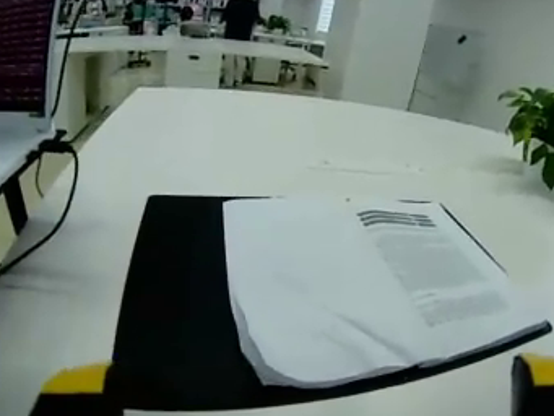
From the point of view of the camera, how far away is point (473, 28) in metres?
2.75

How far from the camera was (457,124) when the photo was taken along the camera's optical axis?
1.27 m

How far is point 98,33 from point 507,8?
5.15 metres

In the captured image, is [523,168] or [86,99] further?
[86,99]

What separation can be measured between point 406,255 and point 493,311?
0.13 meters

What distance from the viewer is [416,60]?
2.80 meters

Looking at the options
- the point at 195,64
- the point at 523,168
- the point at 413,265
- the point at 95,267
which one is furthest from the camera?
the point at 195,64

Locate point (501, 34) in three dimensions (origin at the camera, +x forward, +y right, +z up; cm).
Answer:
(240.7, 205.9, 166.3)

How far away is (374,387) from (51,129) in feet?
1.32

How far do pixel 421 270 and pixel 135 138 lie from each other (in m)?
0.58

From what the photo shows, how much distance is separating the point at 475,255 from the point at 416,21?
2930 millimetres

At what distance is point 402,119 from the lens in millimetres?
1113

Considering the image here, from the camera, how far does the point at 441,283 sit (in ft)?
1.20

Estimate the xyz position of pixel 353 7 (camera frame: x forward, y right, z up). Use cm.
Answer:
(252.3, 61.0, 173.0)

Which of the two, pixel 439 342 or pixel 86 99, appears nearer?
pixel 439 342

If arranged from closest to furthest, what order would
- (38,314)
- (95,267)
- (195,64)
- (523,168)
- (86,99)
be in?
(38,314), (95,267), (523,168), (195,64), (86,99)

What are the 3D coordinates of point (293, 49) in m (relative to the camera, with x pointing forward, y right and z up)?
(2.953, 0.122, 1.478)

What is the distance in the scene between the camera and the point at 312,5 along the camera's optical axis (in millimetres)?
6267

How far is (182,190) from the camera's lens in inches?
19.63

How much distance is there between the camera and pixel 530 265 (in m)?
0.43

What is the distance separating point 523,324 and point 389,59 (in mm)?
2918

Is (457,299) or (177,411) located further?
(457,299)

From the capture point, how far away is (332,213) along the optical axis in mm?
478
